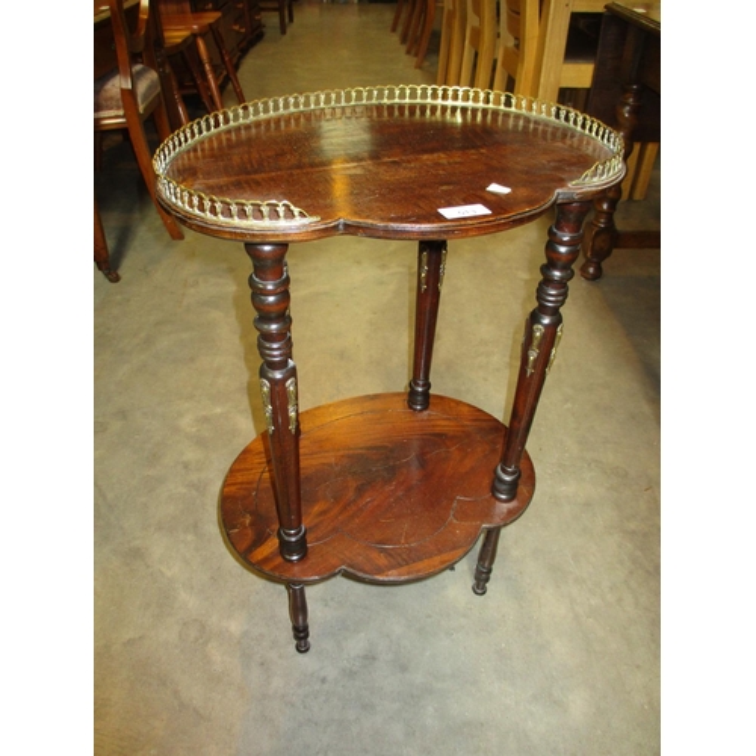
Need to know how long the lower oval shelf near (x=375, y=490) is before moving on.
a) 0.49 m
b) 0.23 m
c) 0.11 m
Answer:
a
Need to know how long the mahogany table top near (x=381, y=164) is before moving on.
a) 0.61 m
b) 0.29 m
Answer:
a
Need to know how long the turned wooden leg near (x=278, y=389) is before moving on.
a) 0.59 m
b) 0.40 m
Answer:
b
